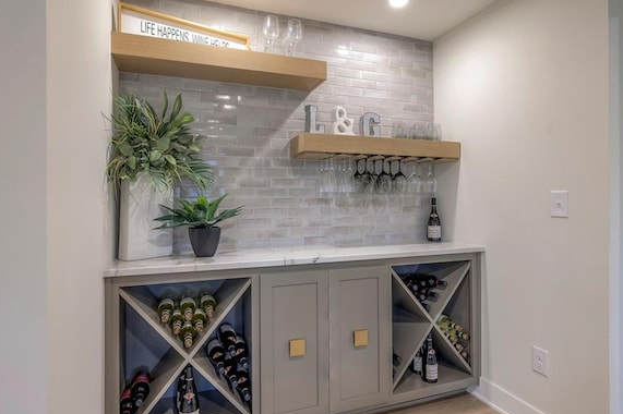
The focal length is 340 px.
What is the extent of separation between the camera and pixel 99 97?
4.43 ft

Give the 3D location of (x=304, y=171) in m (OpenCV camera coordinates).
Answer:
(-0.04, -0.23, 2.21)

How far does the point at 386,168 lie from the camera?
7.90 feet

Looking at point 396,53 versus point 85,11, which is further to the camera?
point 396,53

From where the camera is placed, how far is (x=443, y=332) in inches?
83.5

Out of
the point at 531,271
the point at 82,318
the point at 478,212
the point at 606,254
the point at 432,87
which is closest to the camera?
the point at 82,318

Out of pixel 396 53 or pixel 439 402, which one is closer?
pixel 439 402

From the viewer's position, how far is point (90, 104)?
3.86ft

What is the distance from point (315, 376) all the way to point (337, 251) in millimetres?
670

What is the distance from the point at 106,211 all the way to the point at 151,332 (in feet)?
2.67

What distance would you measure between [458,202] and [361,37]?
4.31ft

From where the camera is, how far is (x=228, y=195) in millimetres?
2030

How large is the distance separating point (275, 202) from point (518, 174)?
4.57 ft

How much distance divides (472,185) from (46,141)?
218cm

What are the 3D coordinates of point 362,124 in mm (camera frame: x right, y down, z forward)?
(341, -547, 2276)

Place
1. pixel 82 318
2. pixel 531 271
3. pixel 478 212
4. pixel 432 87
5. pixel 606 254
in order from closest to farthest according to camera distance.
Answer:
pixel 82 318, pixel 606 254, pixel 531 271, pixel 478 212, pixel 432 87

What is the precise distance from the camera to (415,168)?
8.11 ft

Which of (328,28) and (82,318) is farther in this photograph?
(328,28)

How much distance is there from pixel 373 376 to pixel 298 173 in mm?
1268

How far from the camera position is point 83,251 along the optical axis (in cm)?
106

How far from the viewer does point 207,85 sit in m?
2.00

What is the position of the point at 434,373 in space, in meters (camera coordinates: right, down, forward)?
(0.75, 1.01, 2.05)

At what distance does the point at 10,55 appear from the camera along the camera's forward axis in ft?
2.32
